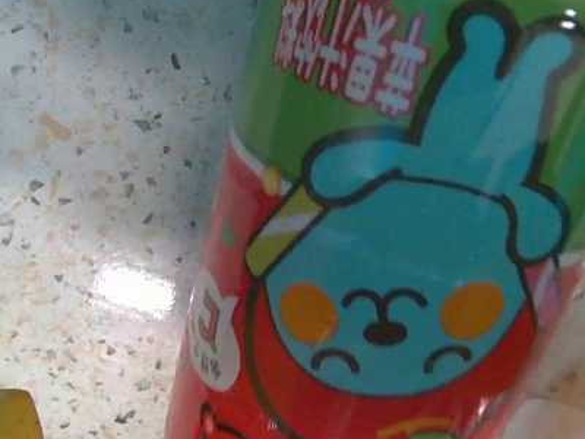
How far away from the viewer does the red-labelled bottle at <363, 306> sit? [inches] 2.9 inches
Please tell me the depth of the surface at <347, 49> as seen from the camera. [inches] 2.6 inches
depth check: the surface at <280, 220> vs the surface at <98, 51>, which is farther the surface at <98, 51>
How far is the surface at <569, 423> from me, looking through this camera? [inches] 6.1 inches
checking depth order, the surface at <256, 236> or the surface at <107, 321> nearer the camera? the surface at <256, 236>
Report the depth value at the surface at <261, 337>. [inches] 3.2 inches
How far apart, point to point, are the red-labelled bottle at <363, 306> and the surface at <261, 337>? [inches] 0.6 inches
